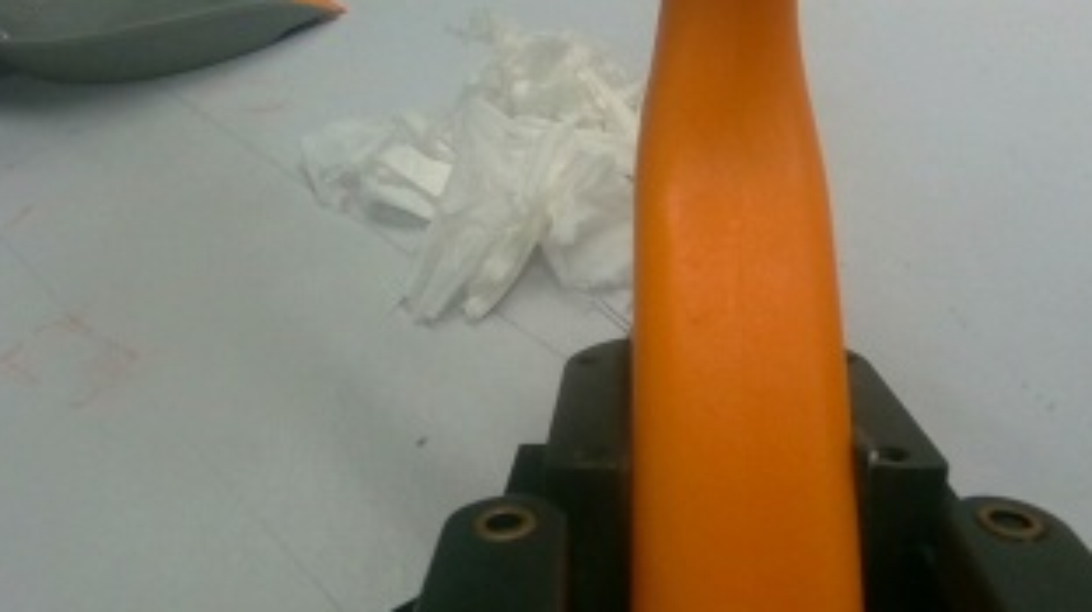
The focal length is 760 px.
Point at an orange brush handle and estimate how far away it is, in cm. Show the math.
Location: (743, 292)
Opposite edges: (631, 360), (845, 360)
Apparent span = 845 − 631 = 214 px
True span ≈ 2.3 cm
Distance = focal length × true span / apparent span = 760 × 2.3 / 214 = 8.2 cm
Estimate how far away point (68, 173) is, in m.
0.31
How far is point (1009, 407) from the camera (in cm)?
21.2
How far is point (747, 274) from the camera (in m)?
0.08
